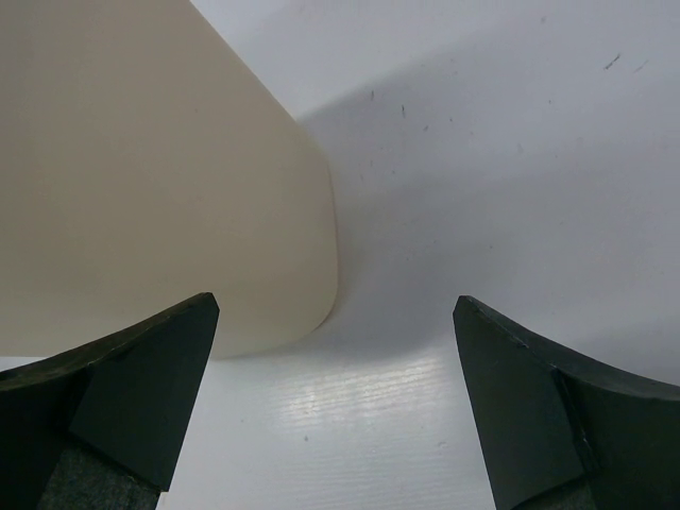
Prompt: How far away from the viewer does the point at (170, 252) sit? A rough figure will do.
Response: 17 centimeters

Prompt: Has the point at (636, 123) got more than 43 centimeters of space between it and the camera?
Response: no

Prompt: Next, the distance between the point at (244, 231) and the point at (557, 301). A rough figure will do.
Response: 19 centimeters

Prompt: How far off is the point at (26, 32) from whoever took this picture? A rough figure will do.
Response: 12 centimeters

Prompt: Depth of the point at (557, 301) from the viewer? A rough figure will do.
Response: 25 centimeters

Prompt: Straight-line distance, the point at (2, 266) to the point at (26, 32)? A rough figure will do.
Response: 7 centimeters

